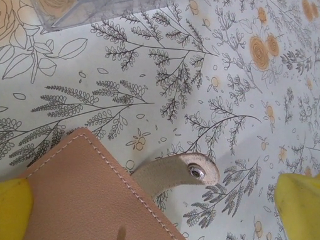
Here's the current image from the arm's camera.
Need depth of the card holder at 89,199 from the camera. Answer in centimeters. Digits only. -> 10
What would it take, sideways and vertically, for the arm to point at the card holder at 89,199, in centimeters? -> left: 3, then down: 1
